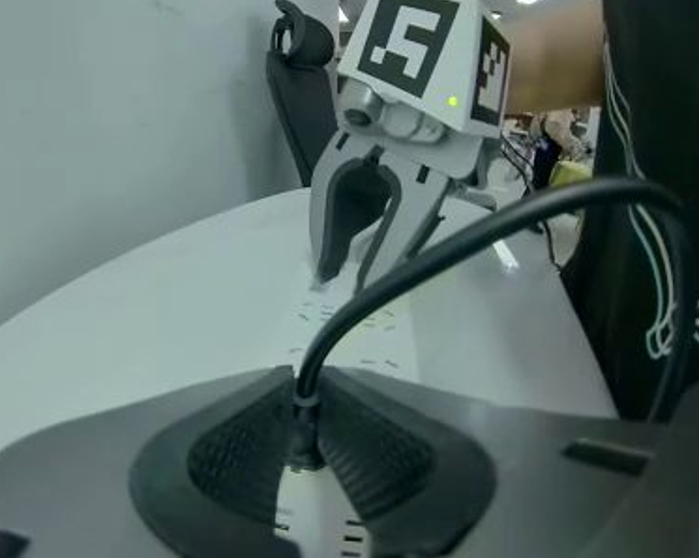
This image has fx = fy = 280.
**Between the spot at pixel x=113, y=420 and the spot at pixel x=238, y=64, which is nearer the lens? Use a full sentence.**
Checking the spot at pixel x=238, y=64 against the spot at pixel x=113, y=420, the one with less depth is the spot at pixel x=113, y=420.

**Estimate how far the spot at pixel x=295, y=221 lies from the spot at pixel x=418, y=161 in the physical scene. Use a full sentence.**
The estimated distance from the spot at pixel x=295, y=221 to the spot at pixel x=418, y=161 is 244 mm.

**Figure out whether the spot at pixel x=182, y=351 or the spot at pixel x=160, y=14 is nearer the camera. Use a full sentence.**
When the spot at pixel x=160, y=14 and the spot at pixel x=182, y=351 are compared by distance to the camera, the closer is the spot at pixel x=182, y=351.

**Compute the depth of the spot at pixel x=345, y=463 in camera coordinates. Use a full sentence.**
The distance between the lens and the spot at pixel x=345, y=463 is 100 mm.

